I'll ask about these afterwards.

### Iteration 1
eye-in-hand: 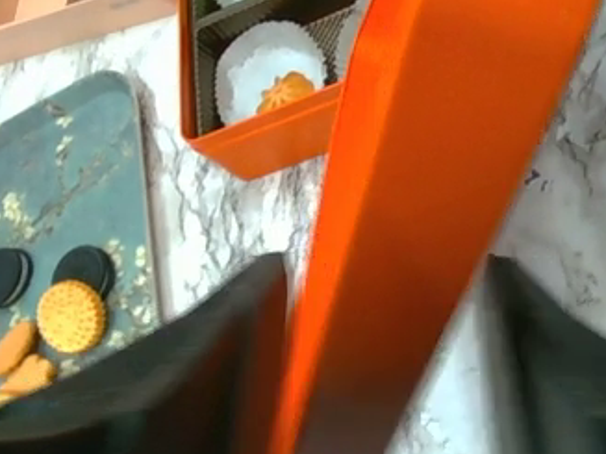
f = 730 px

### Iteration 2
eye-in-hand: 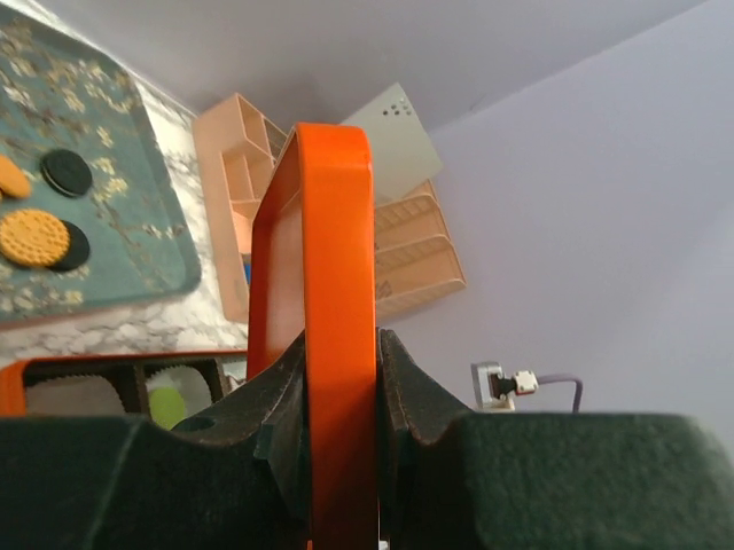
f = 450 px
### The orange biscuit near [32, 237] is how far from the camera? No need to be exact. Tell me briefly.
Estimated at 360mm.

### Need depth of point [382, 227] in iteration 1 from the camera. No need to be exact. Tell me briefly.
The depth is 76mm.

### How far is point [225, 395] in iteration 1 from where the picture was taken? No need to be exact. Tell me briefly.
100mm.

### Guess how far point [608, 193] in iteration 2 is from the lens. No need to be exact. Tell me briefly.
I'd estimate 778mm.

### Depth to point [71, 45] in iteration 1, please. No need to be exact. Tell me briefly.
Point [71, 45] in iteration 1 sits about 663mm away.

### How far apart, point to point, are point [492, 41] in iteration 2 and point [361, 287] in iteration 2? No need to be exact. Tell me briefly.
768mm or so.

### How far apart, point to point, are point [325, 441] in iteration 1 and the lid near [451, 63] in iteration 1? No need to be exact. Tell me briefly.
My estimate is 57mm.

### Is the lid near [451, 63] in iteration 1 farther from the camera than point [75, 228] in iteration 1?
no

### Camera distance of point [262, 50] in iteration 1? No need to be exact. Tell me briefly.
Somewhere near 523mm.

